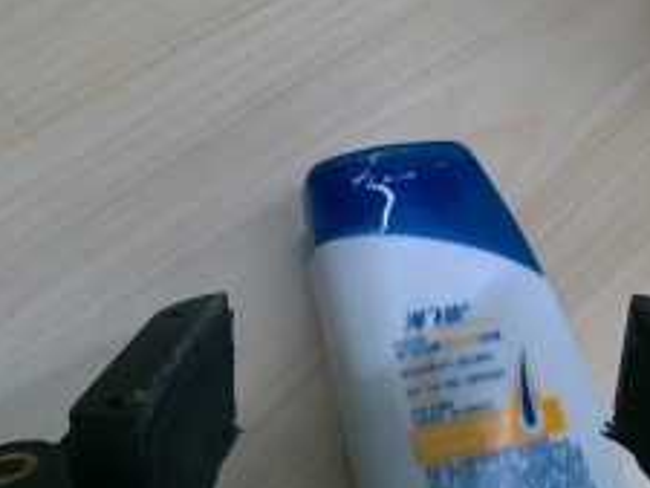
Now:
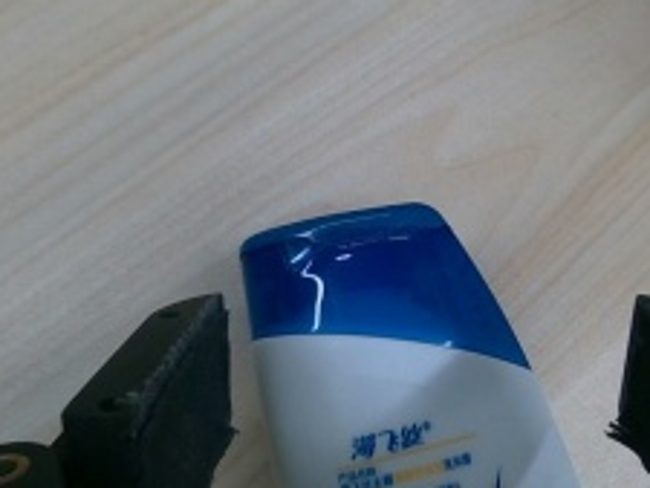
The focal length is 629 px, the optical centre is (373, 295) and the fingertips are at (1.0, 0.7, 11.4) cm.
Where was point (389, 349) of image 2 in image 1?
[437, 246]
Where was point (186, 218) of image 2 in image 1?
[248, 167]
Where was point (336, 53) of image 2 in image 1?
[373, 40]
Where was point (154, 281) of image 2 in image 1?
[221, 218]
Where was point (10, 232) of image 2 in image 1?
[99, 174]
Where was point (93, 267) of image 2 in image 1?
[170, 204]
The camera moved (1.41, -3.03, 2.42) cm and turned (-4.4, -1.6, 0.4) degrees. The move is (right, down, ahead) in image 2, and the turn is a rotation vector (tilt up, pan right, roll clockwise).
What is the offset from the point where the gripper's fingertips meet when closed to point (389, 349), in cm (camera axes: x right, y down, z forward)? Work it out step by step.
Match in image 1: (437, 246)
Lens distortion: small
Corrected for the turn = (437, 246) rotated by (4.4, 1.6, -0.4) degrees = (455, 196)
Disparity in y = 196 - 349 = -153 px
Pixels from centre = 196 - 295 = -99 px
Depth = (focal length * move down - pixels from centre * move ahead) / disparity = (629 * (-3.03) - (-99) * 2.42) / (-153) = (-1905.87 - (-239.58)) / (-153) = -1666.29 / (-153) = 10.9 cm
Right of the camera = (x - centre x) * depth / focal length = (389 - 373) * 10.9 / 629 = 0.3 cm
Down from the camera = (y - centre y) * depth / focal length = (349 - 295) * 10.9 / 629 = 0.9 cm
From the fingertips = (right, down, depth) - fingertips = (0.3, 0.9, 10.9) - (1.0, 0.7, 11.4) = (-0.7, 0.2, -0.5) cm
Between the fingers? yes
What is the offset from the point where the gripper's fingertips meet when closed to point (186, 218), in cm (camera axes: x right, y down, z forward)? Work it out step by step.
Match in image 1: (248, 167)
Lens distortion: small
Corrected for the turn = (248, 167) rotated by (4.4, 1.6, -0.4) degrees = (263, 117)
Disparity in y = 117 - 218 = -101 px
Pixels from centre = 117 - 295 = -178 px
Depth = (focal length * move down - pixels from centre * move ahead) / disparity = (629 * (-3.03) - (-178) * 2.42) / (-101) = (-1905.87 - (-430.76)) / (-101) = -1475.11 / (-101) = 14.6 cm
Right of the camera = (x - centre x) * depth / focal length = (186 - 373) * 14.6 / 629 = -4.3 cm
Down from the camera = (y - centre y) * depth / focal length = (218 - 295) * 14.6 / 629 = -1.8 cm
From the fingertips = (right, down, depth) - fingertips = (-4.3, -1.8, 14.6) - (1.0, 0.7, 11.4) = (-5.3, -2.5, 3.2) cm
Between the fingers? no
